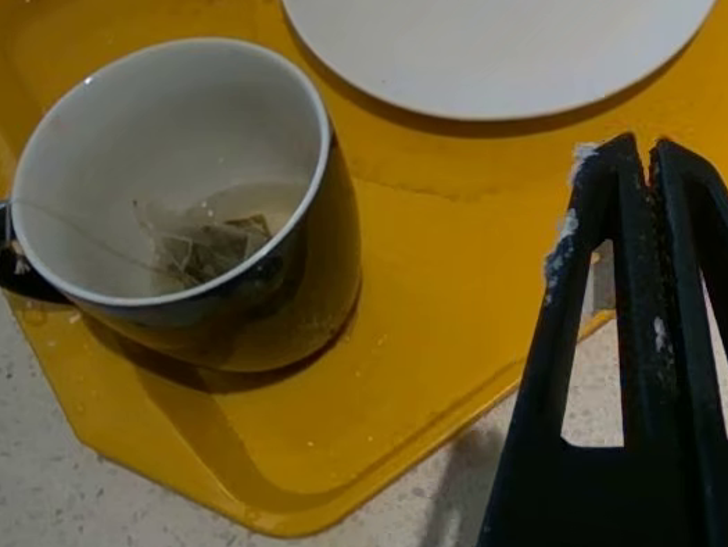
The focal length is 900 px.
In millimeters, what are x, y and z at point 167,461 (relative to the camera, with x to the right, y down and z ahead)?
(-63, 62, 328)

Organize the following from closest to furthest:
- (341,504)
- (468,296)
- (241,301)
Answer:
(241,301)
(341,504)
(468,296)

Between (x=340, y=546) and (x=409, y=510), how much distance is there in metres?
0.03

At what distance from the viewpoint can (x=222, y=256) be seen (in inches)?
13.67

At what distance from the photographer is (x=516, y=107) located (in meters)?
0.38

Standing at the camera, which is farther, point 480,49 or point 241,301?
point 480,49

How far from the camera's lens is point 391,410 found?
1.142ft

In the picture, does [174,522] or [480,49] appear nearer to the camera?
[174,522]

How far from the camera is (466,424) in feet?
1.09

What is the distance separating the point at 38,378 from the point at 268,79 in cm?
16.0

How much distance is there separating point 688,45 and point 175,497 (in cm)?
28.7

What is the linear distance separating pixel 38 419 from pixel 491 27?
9.62 inches

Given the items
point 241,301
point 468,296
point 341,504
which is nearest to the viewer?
point 241,301

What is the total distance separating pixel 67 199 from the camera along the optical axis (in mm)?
320

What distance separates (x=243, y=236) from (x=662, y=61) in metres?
0.19

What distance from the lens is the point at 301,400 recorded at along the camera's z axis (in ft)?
1.17

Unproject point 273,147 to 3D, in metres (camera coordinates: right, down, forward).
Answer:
(-0.031, -0.045, 0.333)

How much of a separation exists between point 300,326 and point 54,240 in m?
0.08

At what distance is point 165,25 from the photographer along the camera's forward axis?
1.485 feet

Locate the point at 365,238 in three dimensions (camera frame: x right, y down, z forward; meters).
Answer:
(0.002, -0.015, 0.383)

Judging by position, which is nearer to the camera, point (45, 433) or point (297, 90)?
point (297, 90)

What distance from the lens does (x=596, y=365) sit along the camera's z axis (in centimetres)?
32.8

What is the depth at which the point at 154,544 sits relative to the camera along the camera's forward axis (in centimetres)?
34.5
